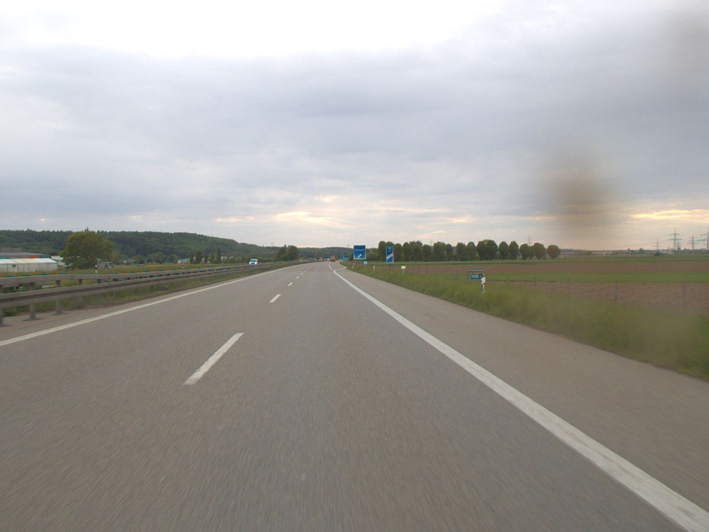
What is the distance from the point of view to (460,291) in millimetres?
29469

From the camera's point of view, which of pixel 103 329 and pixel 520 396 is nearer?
pixel 520 396

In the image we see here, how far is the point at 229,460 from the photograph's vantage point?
18.7 feet

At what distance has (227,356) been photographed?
11.6m

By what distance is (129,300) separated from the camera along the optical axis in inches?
997

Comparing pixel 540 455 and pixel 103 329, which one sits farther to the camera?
pixel 103 329

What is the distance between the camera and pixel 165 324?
1708 centimetres

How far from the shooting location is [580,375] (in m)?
10.3

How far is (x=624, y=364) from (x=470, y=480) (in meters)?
7.00

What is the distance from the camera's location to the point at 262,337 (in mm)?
14508

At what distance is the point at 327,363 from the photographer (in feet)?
36.5

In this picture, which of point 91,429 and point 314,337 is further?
point 314,337

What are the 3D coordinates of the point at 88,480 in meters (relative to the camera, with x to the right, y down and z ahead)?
(-1.80, 1.39, 5.14)

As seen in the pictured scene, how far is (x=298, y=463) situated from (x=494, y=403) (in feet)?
10.1

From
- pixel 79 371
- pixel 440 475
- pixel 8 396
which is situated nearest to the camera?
pixel 440 475

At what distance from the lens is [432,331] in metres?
16.4

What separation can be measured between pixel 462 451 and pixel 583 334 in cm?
1026

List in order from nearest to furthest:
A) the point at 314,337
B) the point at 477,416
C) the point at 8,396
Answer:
the point at 477,416 < the point at 8,396 < the point at 314,337

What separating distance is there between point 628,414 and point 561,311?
10.5 m

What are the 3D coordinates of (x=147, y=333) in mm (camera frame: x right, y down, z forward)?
(-4094, 1276, 14961)

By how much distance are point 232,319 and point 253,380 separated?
9.00 meters

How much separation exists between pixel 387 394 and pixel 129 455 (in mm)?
3481

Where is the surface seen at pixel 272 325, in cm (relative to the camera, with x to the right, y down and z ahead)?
(-185, 128, 1712)
